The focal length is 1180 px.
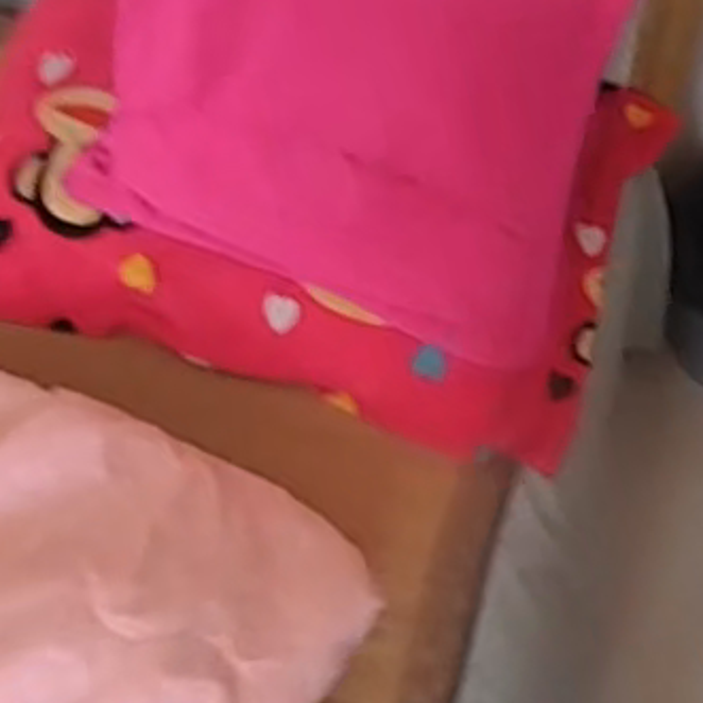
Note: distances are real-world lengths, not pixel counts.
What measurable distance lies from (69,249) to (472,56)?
465 millimetres

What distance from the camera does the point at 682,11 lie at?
44.04 inches

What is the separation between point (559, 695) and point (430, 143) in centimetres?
51.5

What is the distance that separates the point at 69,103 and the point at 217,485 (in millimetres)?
449

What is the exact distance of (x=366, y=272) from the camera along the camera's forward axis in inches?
43.14

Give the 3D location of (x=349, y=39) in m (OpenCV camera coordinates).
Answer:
(-0.001, -0.268, 1.007)

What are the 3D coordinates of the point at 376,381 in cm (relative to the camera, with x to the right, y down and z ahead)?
(2.7, 2.7, 114.1)

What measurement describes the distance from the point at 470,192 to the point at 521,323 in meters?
0.13

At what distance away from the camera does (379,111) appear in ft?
3.37

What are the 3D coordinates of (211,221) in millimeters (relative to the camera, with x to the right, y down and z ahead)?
(-130, -124, 1144)

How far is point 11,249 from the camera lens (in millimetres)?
1238

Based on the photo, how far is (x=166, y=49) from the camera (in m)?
1.06

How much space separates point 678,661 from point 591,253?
0.71 m

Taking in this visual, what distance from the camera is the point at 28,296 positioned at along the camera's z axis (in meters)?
1.24

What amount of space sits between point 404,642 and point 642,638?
693 millimetres

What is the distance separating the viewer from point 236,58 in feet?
3.39

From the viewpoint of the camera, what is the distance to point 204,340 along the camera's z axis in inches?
46.55

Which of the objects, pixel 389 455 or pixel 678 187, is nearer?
pixel 389 455

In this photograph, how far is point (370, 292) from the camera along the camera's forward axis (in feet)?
3.62
